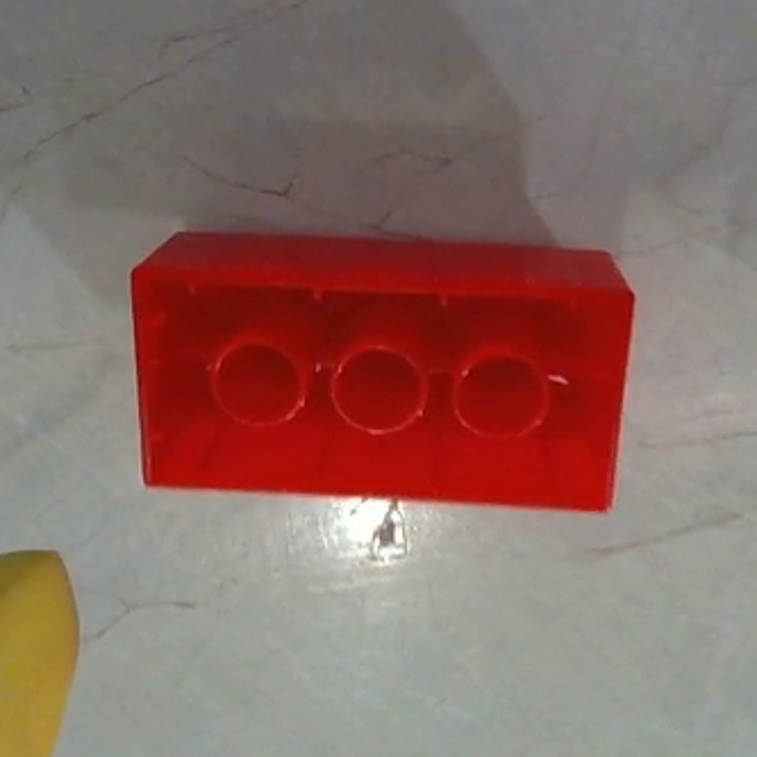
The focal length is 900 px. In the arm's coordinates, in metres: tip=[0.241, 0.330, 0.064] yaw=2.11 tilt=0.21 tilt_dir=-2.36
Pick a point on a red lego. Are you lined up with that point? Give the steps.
Red lego: pixel (383, 371)
Where the gripper would land: (435, 470)
Error right in the picture ≈ -0.007 m
Error up in the picture ≈ 0.014 m
Picture right, in the arm's axes = (cos(yaw), sin(yaw)) = (cos(2.11), sin(2.11)) = (-0.513, 0.858)
Picture up, in the arm's axes = (-sin(yaw), cos(yaw)) = (-0.858, -0.513)
Move = error right · picture right + error up · picture up = -0.007 · (-0.513, 0.858) + 0.014 · (-0.858, -0.513) = (-0.008, -0.013) m
Goal = tip + move = (0.241, 0.330) + (-0.008, -0.013) = (0.233, 0.317) m
Distance to move = √((-0.008)² + (-0.013)²) = 0.015 m
Lined up (within 0.02 m)? 0.015 < 0.02, so yes
